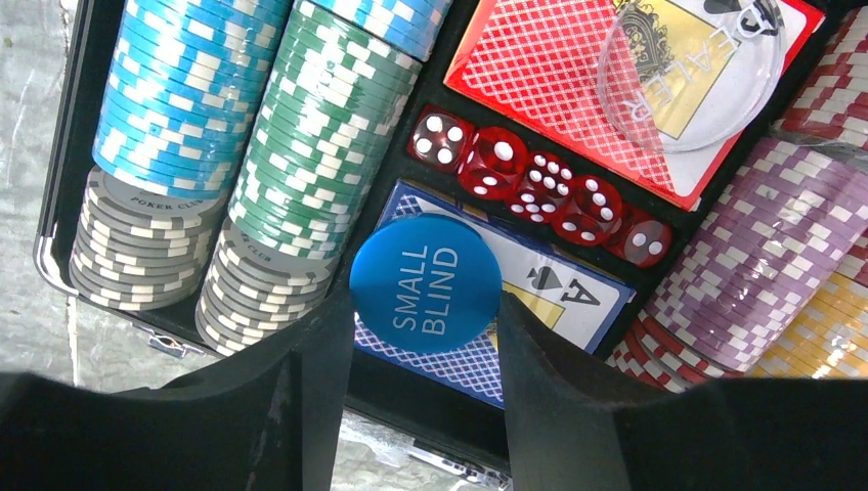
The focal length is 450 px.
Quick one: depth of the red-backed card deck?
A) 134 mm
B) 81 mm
A)
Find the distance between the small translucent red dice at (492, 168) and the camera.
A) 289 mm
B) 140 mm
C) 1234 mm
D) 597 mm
B)
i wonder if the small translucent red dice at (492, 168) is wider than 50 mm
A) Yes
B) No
B)
